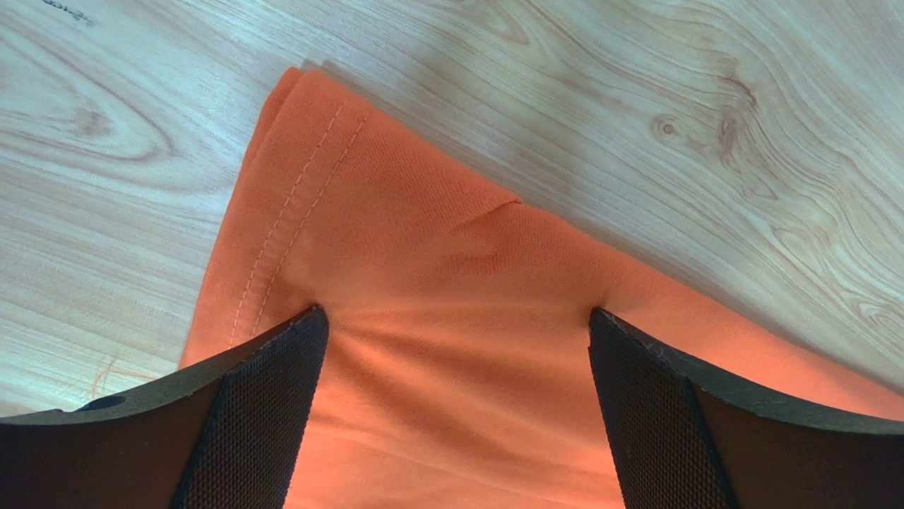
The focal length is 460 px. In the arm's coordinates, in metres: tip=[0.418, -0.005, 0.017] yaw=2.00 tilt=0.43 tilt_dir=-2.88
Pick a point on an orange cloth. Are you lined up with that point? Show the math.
Orange cloth: at (456, 281)
Going straight down, the gripper lands at: (455, 315)
Offset right in the picture ≈ 0.000 m
Offset up in the picture ≈ 0.013 m
Picture right, in the arm's axes = (cos(yaw), sin(yaw)) = (cos(2.00), sin(2.00)) = (-0.416, 0.909)
Picture up, in the arm's axes = (-sin(yaw), cos(yaw)) = (-0.909, -0.416)
Move = offset right * picture right + offset up * picture up = 0.000 * (-0.416, 0.909) + 0.013 * (-0.909, -0.416) = (-0.012, -0.005) m
Target = tip + move = (0.418, -0.005) + (-0.012, -0.005) = (0.406, -0.010) m
Length of the move = sqrt((-0.012)^2 + (-0.005)^2) = 0.013 m
Lined up (within 0.02 m)? 0.013 < 0.02, so yes
